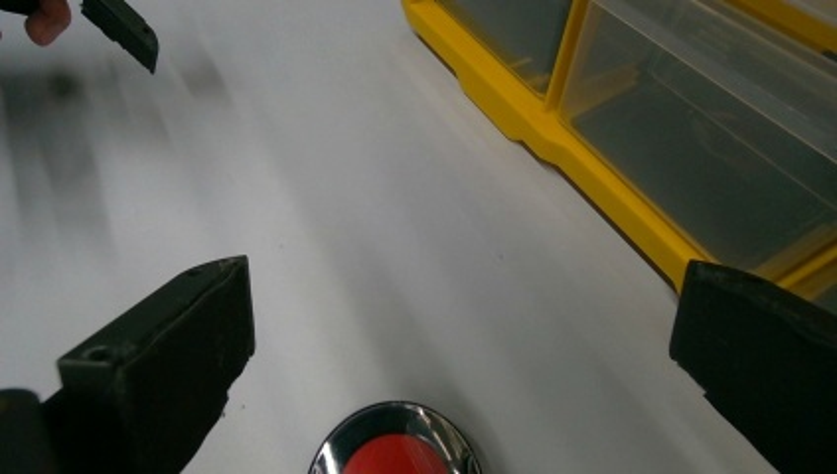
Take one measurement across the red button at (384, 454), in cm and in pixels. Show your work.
Real span ≈ 3.0 cm
Edges: (352, 454), (437, 454)
Apparent span = 437 - 352 = 85 px
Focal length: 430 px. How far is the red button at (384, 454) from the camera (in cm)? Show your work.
Depth = focal length * real span / apparent span = 430 * 3.0 / 85 = 15.2 cm
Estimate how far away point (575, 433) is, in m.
0.16
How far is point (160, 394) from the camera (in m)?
0.06
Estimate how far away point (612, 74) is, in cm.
17.2
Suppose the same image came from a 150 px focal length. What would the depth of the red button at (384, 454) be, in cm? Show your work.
Depth = focal length * real span / apparent span = 150 * 3.0 / 85 = 5.3 cm
